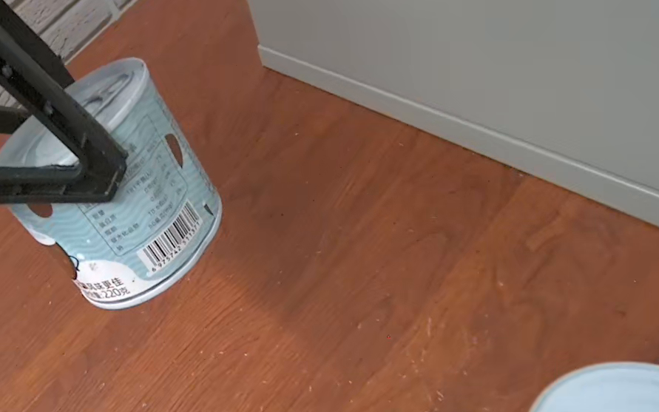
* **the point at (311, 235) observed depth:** 35.4 cm.
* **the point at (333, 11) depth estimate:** 37.8 cm.
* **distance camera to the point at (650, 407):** 20.5 cm.
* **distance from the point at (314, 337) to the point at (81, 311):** 18.3 cm.
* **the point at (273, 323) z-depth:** 31.6 cm.
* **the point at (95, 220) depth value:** 16.3 cm.
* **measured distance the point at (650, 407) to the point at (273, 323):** 18.3 cm.
